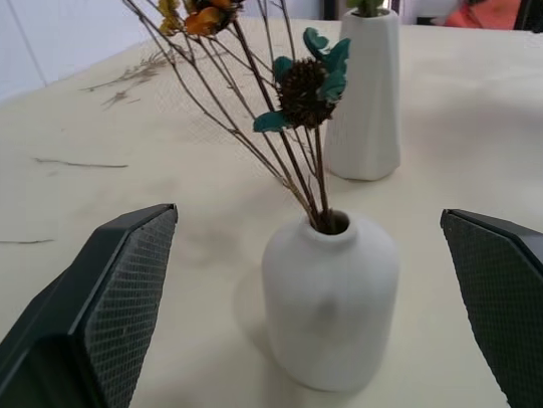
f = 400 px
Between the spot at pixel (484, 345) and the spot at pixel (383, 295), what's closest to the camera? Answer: the spot at pixel (484, 345)
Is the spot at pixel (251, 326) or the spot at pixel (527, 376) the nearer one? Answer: the spot at pixel (527, 376)
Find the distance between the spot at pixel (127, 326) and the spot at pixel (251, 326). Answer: 0.188 metres
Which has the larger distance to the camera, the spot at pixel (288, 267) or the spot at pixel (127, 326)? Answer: the spot at pixel (288, 267)
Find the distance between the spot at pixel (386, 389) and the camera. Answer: 0.216 metres
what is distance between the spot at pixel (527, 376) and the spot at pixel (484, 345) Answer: 0.015 metres
